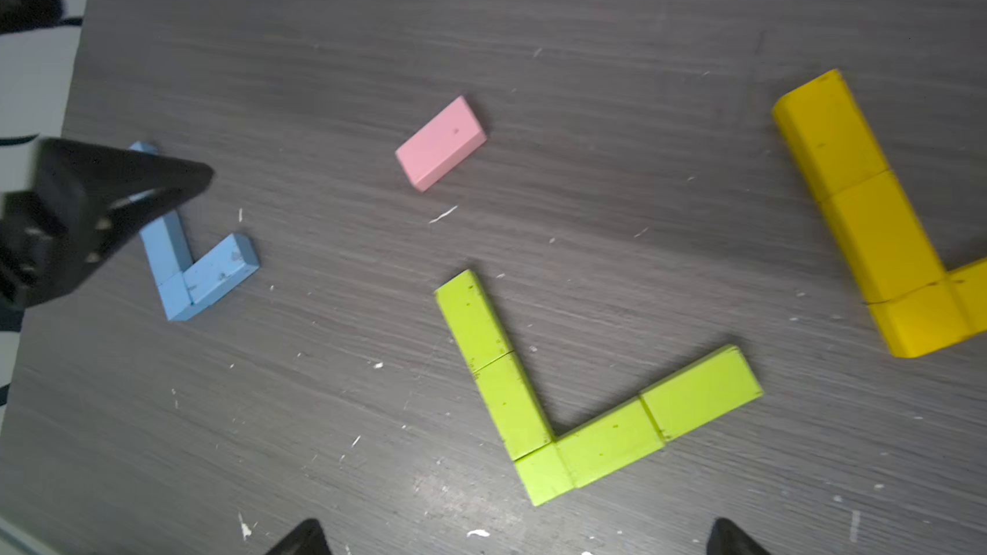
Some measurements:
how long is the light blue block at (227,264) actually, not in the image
I'd say 0.067 meters.
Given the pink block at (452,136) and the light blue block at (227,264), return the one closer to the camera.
Closer: the pink block
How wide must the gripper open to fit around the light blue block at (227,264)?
That'd be about 0.035 meters.
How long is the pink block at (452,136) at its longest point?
Around 0.061 meters long.
